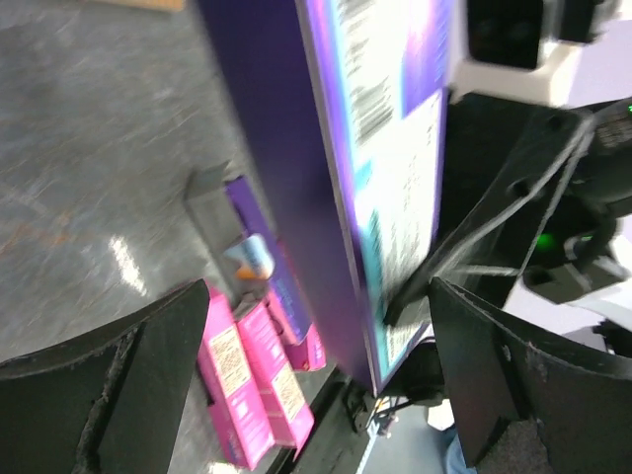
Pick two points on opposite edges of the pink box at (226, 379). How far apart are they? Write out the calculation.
Actual span ≈ 4.2 cm
Edges: (206, 386), (250, 372)
Span in the image = √((250 - 206)² + (386 - 372)²) = 46 px
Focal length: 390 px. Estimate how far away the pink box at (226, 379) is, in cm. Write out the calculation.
Distance = focal length · actual span / span in the image = 390 · 4.2 / 46 = 35.6 cm
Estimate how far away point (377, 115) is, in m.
0.094
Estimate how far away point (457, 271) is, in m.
0.165
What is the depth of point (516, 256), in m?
0.183
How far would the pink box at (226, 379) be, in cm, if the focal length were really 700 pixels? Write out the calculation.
Distance = focal length · actual span / span in the image = 700 · 4.2 / 46 = 63.9 cm
